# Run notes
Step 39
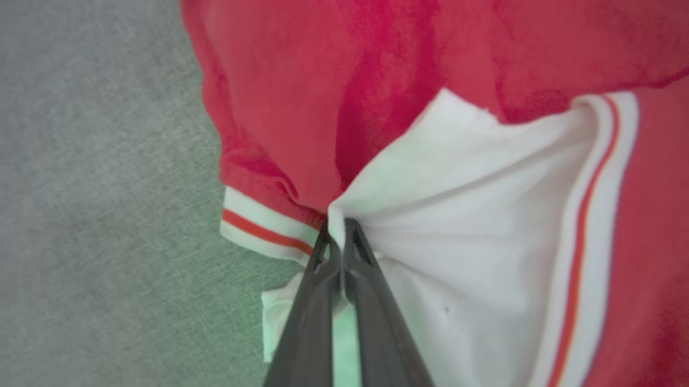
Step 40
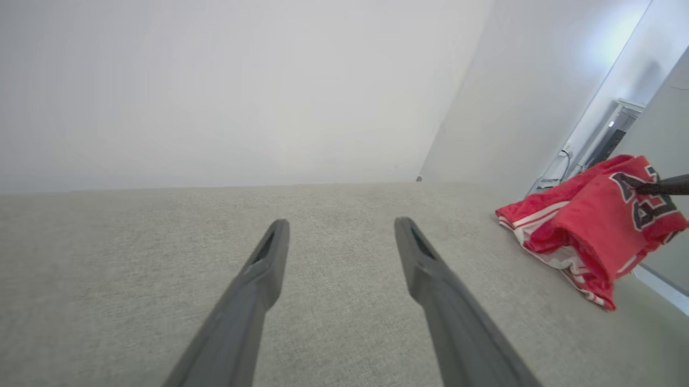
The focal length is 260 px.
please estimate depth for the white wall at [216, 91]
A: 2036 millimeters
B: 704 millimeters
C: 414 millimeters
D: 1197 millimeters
C
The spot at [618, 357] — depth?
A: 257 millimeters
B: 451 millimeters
A
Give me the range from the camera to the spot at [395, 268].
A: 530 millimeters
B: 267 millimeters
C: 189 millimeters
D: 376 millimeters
B
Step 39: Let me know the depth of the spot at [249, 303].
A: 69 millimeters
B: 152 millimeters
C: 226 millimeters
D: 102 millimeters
D
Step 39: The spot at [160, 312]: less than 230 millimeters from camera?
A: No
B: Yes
B
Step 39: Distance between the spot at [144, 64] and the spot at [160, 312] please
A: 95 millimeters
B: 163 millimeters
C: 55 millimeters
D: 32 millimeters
A
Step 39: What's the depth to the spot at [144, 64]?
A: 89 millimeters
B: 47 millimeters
A
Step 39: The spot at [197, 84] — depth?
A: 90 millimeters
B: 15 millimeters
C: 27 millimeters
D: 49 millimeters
A
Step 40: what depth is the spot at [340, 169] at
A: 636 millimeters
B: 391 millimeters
A
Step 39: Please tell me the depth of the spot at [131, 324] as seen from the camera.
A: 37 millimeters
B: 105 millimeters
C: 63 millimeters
B
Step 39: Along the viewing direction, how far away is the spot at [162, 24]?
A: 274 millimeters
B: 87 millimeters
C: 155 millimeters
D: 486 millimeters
B
